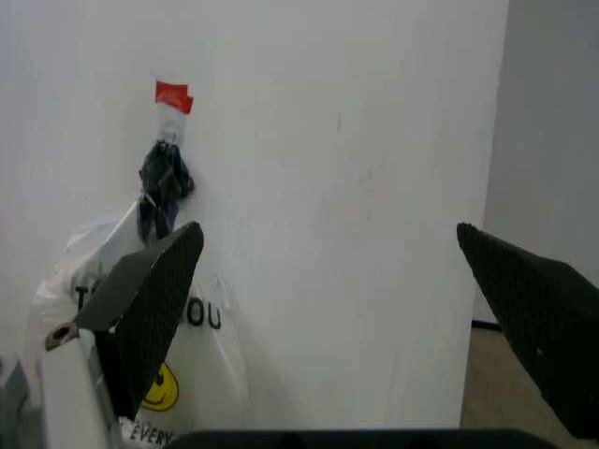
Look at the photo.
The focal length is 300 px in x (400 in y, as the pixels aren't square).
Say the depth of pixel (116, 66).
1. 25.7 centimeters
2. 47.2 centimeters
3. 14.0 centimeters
2

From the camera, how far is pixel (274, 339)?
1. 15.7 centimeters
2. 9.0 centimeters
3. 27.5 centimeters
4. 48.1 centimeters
4

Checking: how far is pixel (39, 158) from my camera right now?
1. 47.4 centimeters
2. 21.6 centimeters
1

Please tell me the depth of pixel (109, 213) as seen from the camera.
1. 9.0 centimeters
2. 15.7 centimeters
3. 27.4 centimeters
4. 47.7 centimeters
4

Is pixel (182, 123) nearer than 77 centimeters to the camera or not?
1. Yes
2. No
1

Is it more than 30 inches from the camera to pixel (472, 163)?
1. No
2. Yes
1

